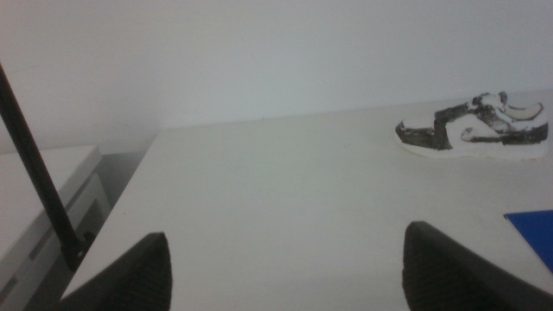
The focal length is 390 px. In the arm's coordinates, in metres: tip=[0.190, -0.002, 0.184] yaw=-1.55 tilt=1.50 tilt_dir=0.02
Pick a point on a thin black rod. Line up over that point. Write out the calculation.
Thin black rod: pixel (35, 164)
Spot straight below the gripper: below the picture
Offset right in the picture ≈ -0.270 m
Offset up in the picture ≈ 0.287 m
Picture right, in the arm's axes = (cos(yaw), sin(yaw)) = (cos(-1.55), sin(-1.55)) = (0.021, -1.000)
Picture up, in the arm's axes = (-sin(yaw), cos(yaw)) = (1.000, 0.021)
Move = offset right × picture right + offset up × picture up = -0.270 × (0.021, -1.000) + 0.287 × (1.000, 0.021) = (0.281, 0.276) m
Goal = tip + move = (0.190, -0.002) + (0.281, 0.276) = (0.471, 0.274) m
Length of the move = √(0.281² + 0.276²) = 0.394 m
Lined up before the move (within 0.02 m)? 0.394 ≥ 0.02, so no
